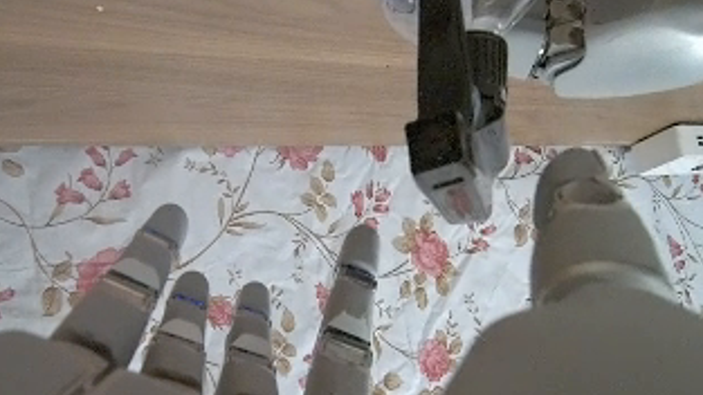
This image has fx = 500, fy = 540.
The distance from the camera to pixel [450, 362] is 61 centimetres.
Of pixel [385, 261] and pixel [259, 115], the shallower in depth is pixel [259, 115].
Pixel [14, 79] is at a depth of 39 centimetres.
